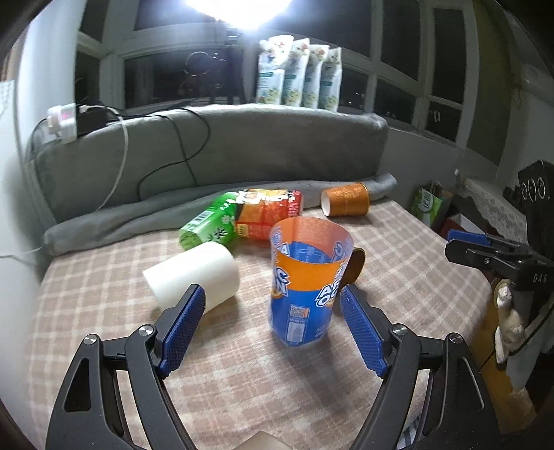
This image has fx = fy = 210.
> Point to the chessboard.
No chessboard visible
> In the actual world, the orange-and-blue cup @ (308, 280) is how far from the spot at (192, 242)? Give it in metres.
0.189
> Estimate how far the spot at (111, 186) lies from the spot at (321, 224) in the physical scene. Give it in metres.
0.365
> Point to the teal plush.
Not in this picture
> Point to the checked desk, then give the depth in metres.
(398, 249), 0.345 meters
